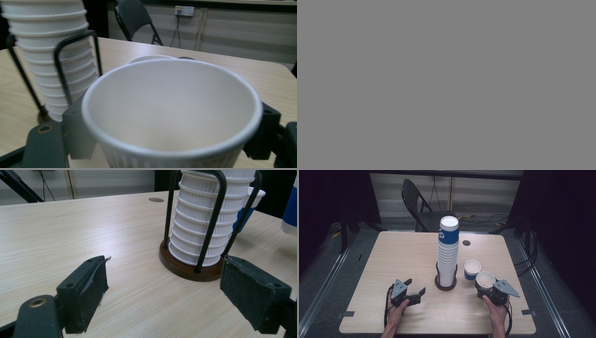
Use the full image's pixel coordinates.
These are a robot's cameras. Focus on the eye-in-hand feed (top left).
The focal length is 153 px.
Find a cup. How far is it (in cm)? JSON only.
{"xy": [171, 115], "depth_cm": 10.3}
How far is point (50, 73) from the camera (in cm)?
16.8
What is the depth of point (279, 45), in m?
1.306
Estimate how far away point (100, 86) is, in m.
0.079
